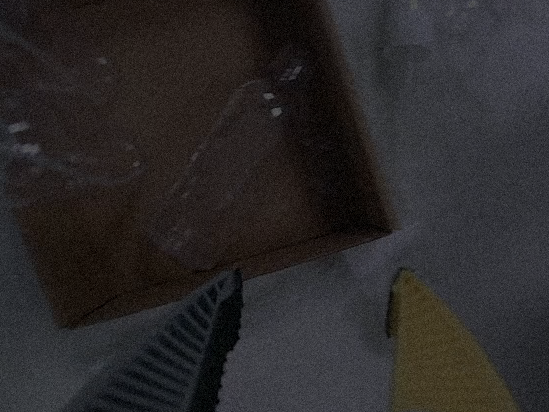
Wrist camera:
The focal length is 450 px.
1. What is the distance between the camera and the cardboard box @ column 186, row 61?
~22 cm
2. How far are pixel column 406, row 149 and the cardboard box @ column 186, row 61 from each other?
~12 cm
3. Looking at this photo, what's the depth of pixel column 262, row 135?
~22 cm
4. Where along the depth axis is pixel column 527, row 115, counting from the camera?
~22 cm
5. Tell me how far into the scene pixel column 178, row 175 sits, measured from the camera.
~23 cm
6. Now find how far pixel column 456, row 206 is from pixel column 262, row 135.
~10 cm
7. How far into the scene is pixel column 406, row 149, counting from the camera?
~22 cm
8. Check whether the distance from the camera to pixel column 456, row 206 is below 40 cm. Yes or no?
Yes
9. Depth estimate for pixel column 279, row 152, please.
~22 cm
